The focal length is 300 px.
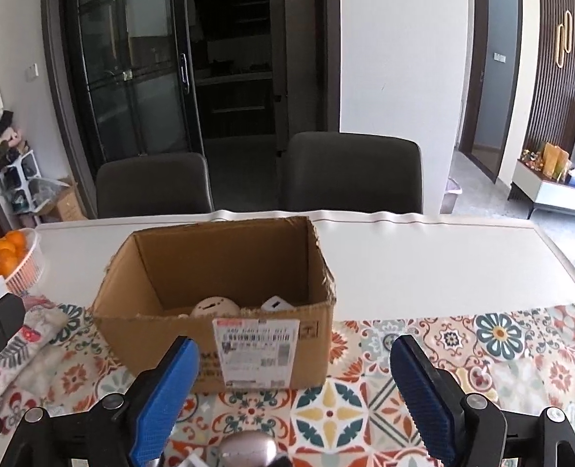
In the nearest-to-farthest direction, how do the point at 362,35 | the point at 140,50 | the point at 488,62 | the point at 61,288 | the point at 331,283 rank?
the point at 331,283 → the point at 61,288 → the point at 362,35 → the point at 140,50 → the point at 488,62

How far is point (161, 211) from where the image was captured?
0.737 m

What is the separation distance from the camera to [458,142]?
3.193m

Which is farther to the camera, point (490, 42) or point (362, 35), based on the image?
point (490, 42)

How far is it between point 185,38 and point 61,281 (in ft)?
4.158

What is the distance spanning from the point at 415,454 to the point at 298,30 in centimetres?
164.8

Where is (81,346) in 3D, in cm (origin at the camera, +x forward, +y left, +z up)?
(38.6, 33.8, -17.4)

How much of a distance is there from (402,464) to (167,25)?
1.760 m

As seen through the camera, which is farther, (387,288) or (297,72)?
(297,72)

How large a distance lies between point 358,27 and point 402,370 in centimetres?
139.8

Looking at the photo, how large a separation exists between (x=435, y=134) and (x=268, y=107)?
219.4cm

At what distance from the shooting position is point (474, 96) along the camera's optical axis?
283.2 cm

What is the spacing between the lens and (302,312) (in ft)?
0.802

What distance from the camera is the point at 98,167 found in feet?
5.337

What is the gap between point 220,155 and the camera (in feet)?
9.876

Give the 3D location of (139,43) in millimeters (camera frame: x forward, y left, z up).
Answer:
(1224, 768, 1010)

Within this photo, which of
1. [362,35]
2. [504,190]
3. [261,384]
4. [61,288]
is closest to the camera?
[261,384]

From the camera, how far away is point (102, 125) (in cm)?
148.8

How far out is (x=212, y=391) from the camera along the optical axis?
323 mm

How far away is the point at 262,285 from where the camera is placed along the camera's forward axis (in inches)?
16.51

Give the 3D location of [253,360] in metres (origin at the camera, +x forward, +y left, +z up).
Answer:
(0.281, 0.035, -0.125)

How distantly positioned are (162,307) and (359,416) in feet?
1.055

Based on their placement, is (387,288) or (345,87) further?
(345,87)
